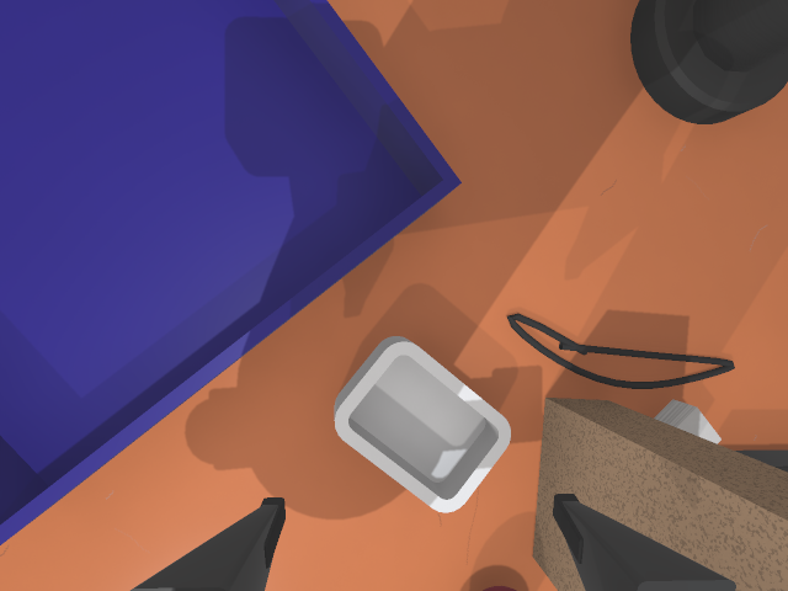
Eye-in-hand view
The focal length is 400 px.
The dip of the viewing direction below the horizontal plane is 81 degrees.
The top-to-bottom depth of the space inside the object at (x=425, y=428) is 1.7 cm.
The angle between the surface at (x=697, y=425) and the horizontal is 0 degrees.
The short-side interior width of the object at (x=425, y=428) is 4.2 cm.
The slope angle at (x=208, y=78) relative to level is 0 degrees.
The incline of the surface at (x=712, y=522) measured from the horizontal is 90 degrees.
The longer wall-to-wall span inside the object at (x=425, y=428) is 6.3 cm.
